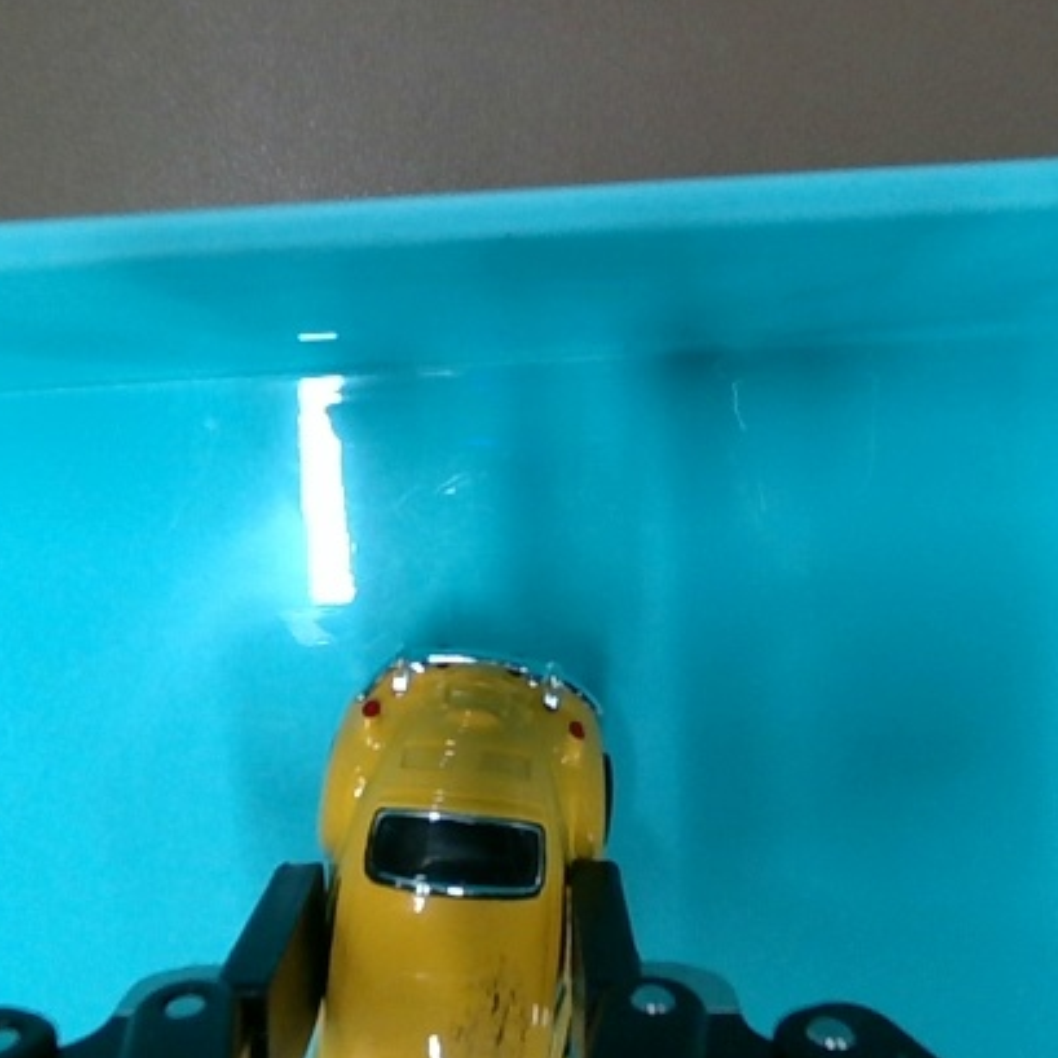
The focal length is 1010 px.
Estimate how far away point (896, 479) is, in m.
0.181
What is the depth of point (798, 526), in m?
0.182
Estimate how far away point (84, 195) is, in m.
0.171
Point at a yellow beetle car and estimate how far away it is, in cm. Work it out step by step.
Pixel: (453, 875)
Endpoints: (328, 897), (571, 913)
Span in pixels = sqrt((571 - 328)^2 + (913 - 897)^2) = 244 px
True span ≈ 3.5 cm
Distance from the camera = focal length * true span / span in pixels = 1010 * 3.5 / 244 = 14.5 cm
